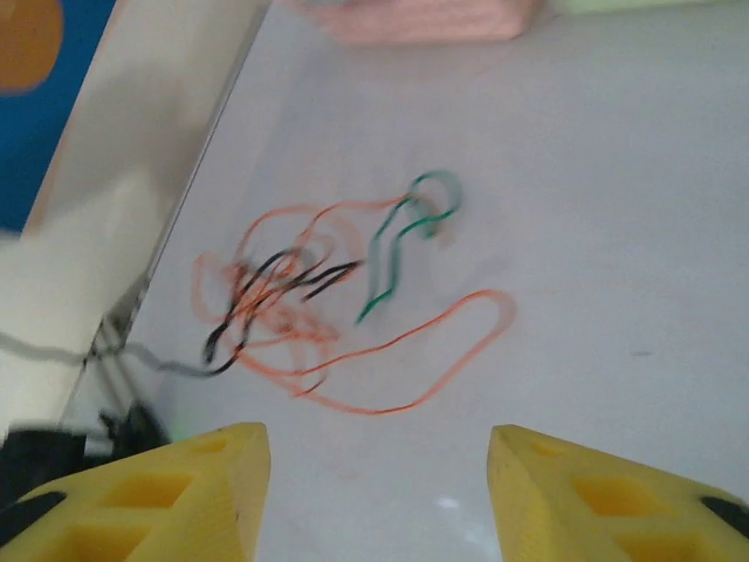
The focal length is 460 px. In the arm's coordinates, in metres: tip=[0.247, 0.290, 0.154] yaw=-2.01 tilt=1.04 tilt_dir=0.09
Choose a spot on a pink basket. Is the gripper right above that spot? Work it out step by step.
Pink basket: pixel (363, 22)
Where the gripper would land: (595, 455)
Error right in the image ≈ -0.102 m
Error up in the image ≈ 0.297 m
Image right, in the arm's axes = (cos(yaw), sin(yaw)) = (cos(-2.01), sin(-2.01)) = (-0.425, -0.905)
Image up, in the arm's axes = (-sin(yaw), cos(yaw)) = (0.905, -0.425)
Move = error right · image right + error up · image up = -0.102 · (-0.425, -0.905) + 0.297 · (0.905, -0.425) = (0.312, -0.034) m
Goal = tip + move = (0.247, 0.290) + (0.312, -0.034) = (0.559, 0.256) m
Distance to move = √(0.312² + (-0.034)²) = 0.314 m
Lined up (within 0.02 m)? 0.314 ≥ 0.02, so no
